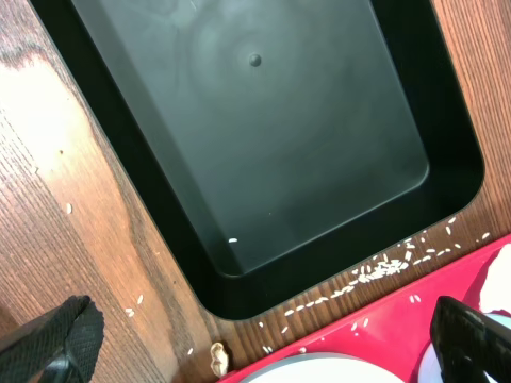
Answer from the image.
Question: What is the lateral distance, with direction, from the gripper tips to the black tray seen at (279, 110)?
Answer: right: 0.9 centimeters

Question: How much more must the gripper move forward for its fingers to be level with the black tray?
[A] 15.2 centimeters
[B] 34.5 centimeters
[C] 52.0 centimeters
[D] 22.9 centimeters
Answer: A

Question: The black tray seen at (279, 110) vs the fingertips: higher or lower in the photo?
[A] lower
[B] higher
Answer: B

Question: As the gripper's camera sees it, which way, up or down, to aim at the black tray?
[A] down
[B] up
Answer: B

